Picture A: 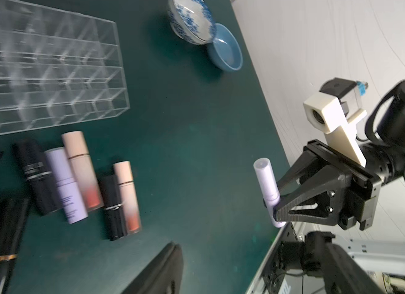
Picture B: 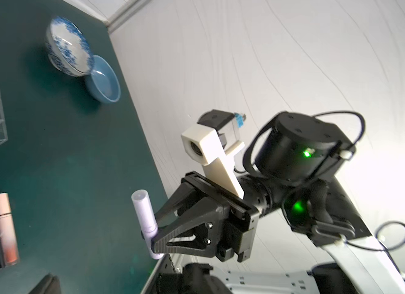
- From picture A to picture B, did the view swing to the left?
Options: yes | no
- no
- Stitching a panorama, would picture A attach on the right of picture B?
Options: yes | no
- no
